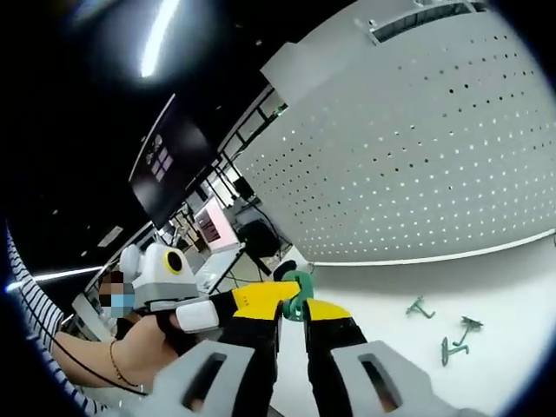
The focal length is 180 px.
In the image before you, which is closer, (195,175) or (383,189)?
(383,189)

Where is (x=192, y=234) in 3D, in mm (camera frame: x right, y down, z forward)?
(-2501, 532, 4285)

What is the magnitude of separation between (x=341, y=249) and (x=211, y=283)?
0.49 m

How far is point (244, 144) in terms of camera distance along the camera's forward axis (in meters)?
4.59

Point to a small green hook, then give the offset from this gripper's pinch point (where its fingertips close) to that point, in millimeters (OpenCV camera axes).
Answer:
(299, 294), offset (-4, 3, -3)

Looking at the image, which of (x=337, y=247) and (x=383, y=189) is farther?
(x=337, y=247)

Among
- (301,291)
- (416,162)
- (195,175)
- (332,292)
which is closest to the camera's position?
(301,291)

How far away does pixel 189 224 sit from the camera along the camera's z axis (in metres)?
4.02

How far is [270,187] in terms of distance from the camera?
43.2 centimetres

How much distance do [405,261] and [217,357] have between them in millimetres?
387

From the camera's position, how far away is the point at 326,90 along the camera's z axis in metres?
0.22

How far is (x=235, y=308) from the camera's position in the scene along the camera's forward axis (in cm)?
11.5

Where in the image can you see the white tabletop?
(512, 287)

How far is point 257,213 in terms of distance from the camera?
9.380 feet

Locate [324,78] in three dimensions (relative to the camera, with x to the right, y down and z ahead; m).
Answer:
(0.507, -1.930, 2.074)

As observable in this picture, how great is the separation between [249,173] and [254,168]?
29mm

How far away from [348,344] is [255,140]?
381 mm

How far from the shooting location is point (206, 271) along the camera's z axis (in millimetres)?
763

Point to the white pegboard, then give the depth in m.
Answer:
(417, 148), 0.195 m

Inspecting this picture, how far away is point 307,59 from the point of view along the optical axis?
1988 millimetres
